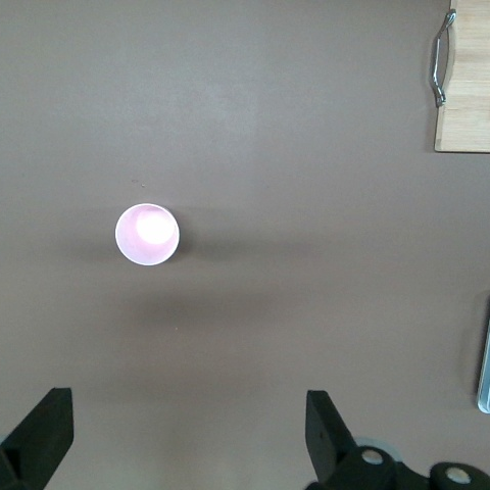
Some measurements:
How far the fingers are from the round light-pink plastic cup at (146, 229), in centimetres? Tell me briefly.
approx 40.4 cm

